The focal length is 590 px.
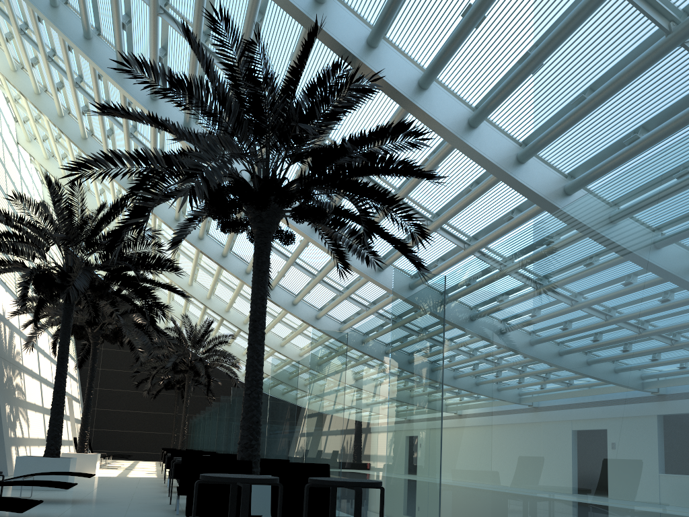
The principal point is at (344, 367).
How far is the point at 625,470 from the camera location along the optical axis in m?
3.09

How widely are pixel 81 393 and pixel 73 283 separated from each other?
25.1 meters

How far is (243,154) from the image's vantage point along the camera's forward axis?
6.93m

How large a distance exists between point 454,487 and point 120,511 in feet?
19.1

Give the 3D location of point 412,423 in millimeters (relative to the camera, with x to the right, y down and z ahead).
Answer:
(581, 476, 5042)

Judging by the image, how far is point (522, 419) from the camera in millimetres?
4004

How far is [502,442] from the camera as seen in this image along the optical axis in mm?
4208

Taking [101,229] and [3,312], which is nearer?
[101,229]

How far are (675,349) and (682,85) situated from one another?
25.9 meters

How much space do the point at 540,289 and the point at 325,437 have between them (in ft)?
14.2

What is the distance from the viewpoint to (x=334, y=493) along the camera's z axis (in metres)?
5.73

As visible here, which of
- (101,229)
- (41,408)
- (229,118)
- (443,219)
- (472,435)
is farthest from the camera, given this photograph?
(41,408)

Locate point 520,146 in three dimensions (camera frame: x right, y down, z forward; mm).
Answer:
(2833, -3561, 9445)

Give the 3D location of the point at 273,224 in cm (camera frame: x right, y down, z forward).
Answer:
(-101, -204, 834)

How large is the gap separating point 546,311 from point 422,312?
150 cm

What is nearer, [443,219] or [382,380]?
[382,380]

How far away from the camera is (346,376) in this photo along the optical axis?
789 centimetres

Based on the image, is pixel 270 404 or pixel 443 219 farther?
pixel 443 219

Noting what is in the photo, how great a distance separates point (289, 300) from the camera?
2050 centimetres

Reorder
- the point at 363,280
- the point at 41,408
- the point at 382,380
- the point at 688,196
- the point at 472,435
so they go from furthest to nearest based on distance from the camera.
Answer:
the point at 41,408 → the point at 363,280 → the point at 382,380 → the point at 472,435 → the point at 688,196

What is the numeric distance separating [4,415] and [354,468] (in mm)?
12691

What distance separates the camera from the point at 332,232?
967 cm

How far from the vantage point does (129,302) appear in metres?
14.0
